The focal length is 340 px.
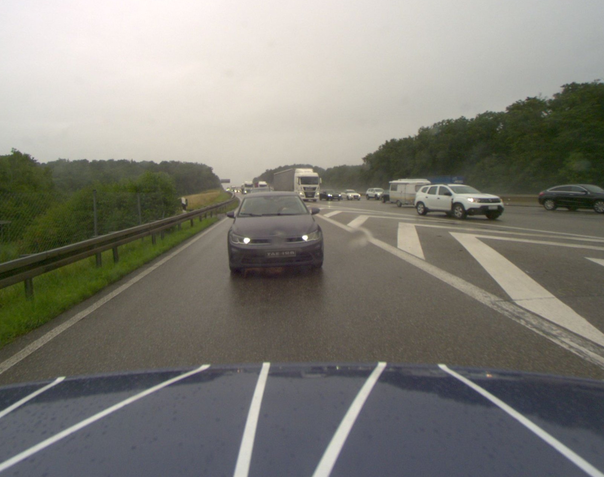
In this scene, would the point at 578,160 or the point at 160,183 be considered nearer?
the point at 160,183

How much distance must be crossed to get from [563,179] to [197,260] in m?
81.7

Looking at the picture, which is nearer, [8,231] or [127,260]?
[127,260]

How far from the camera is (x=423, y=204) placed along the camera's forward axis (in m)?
17.8

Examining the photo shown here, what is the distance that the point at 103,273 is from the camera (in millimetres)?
6571

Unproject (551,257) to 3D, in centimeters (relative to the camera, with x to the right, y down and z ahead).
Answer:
(492, 32, 757)

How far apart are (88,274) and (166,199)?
5.97 metres

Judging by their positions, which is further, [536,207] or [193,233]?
[536,207]

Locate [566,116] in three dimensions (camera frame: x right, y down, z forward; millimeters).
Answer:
(49356, -23501, 67862)

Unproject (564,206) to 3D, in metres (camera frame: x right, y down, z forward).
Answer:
(16.25, -2.19, 23.34)

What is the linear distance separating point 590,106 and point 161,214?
3296 inches

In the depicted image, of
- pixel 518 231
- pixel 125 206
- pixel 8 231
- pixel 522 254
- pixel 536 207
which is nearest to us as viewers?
pixel 522 254

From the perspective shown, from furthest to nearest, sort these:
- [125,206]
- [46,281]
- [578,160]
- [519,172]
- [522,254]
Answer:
[519,172] → [578,160] → [125,206] → [522,254] → [46,281]

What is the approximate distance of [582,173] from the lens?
7007 cm

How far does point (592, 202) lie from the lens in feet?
71.0

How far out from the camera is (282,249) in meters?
5.82

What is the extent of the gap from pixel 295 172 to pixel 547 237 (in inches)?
1337

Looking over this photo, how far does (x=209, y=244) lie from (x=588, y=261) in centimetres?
896

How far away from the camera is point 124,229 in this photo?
522 inches

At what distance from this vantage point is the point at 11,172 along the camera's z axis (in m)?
46.2

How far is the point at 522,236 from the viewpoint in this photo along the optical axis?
36.5ft

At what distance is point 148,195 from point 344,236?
761cm

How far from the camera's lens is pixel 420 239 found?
1014 cm
